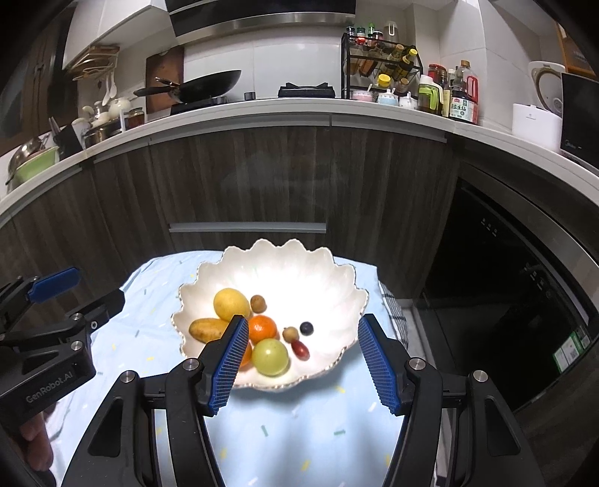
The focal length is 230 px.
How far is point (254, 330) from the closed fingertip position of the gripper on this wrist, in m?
0.20

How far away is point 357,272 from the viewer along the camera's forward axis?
1.456 feet

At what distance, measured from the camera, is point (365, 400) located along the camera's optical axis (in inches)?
9.72

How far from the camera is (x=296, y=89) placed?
647mm

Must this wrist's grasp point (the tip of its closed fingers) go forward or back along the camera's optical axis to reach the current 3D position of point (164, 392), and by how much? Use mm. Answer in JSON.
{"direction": "back", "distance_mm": 67}

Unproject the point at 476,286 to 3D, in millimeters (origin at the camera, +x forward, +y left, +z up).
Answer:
(492, -468, -74)

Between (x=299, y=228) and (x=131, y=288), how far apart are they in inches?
20.60

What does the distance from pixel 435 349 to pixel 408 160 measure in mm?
640

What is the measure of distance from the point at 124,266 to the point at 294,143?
990mm

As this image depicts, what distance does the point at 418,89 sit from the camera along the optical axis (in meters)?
0.64

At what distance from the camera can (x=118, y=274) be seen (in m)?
0.86

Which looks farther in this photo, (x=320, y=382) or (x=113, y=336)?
(x=113, y=336)

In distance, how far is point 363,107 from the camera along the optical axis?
19.39 inches

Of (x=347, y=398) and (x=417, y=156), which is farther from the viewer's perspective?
(x=417, y=156)

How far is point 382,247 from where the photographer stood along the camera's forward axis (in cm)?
77.3

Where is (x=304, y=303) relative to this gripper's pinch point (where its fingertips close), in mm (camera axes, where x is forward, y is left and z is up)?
(261, -1, -40)

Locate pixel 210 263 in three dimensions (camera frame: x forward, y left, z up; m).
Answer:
(0.386, 0.164, -0.009)

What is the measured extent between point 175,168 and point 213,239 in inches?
11.51

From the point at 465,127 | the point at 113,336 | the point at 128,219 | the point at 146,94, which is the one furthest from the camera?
the point at 128,219

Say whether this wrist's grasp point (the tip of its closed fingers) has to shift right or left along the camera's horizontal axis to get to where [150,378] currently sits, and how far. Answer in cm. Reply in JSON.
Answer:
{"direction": "left", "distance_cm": 6.0}

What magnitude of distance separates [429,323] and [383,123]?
0.70 meters

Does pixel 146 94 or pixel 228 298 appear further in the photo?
pixel 146 94

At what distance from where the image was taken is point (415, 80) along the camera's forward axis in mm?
703

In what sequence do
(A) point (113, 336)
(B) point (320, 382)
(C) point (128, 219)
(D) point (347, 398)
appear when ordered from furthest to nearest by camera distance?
(C) point (128, 219) → (A) point (113, 336) → (B) point (320, 382) → (D) point (347, 398)

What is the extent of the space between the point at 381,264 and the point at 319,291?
0.50 meters

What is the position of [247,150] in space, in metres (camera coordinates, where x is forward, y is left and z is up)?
(0.600, 0.160, 0.310)

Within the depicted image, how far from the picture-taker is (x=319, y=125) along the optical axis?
21.69 inches
